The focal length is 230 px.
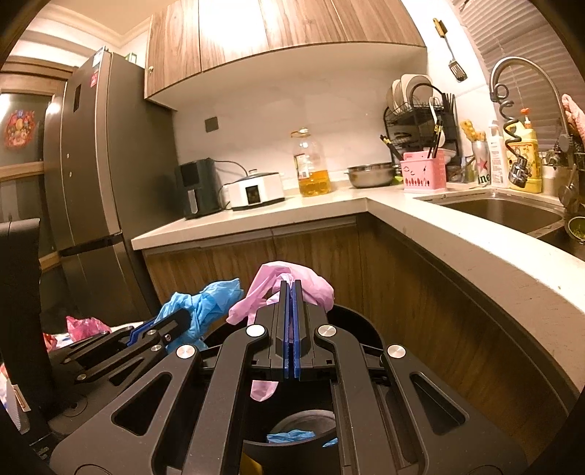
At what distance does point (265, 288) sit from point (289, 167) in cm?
117.6

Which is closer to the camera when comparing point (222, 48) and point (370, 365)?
point (370, 365)

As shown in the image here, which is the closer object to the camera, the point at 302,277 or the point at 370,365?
the point at 370,365

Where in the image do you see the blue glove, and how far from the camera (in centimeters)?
(201,303), 17.0 centimeters

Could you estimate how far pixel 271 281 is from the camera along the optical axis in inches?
5.68

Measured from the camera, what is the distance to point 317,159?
40.75 inches

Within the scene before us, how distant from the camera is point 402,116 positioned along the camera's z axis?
0.929 meters

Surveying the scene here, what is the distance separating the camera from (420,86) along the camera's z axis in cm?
73.4

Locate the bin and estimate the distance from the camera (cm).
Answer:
[350,322], 27.2 cm

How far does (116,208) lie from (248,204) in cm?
60.7

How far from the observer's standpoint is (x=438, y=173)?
556 millimetres

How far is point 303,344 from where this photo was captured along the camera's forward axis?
7.6 cm

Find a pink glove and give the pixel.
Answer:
(290, 278)

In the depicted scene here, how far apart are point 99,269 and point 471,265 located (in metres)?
1.217

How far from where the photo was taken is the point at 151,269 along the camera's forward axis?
85.8cm

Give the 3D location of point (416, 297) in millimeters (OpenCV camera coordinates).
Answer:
(286, 147, 429)

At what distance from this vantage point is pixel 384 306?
28.18 inches

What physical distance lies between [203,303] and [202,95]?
1.362 m

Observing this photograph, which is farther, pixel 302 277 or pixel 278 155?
pixel 278 155

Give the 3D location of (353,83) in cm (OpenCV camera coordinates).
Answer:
(39.0, -91.0, 109.3)

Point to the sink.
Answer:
(501,212)
